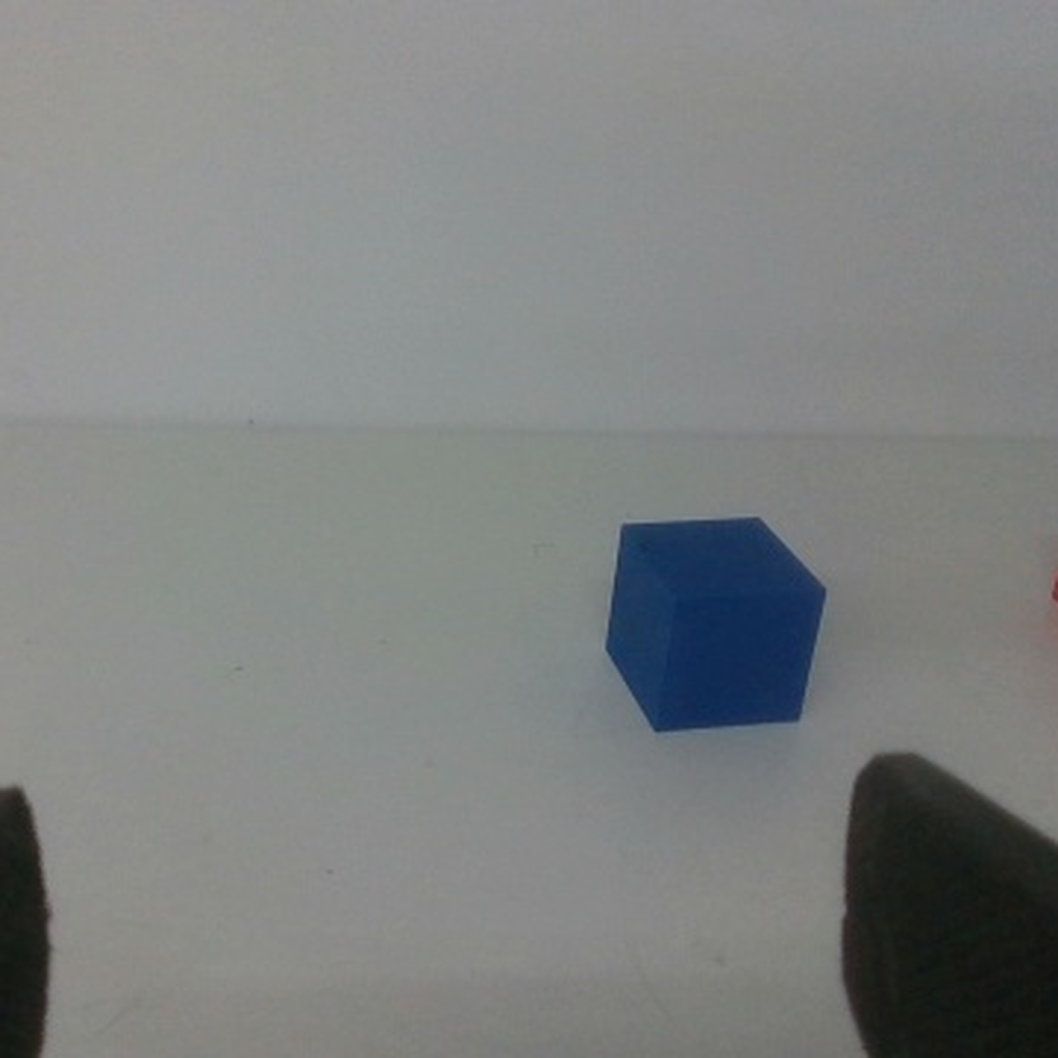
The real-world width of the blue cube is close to 7 cm.
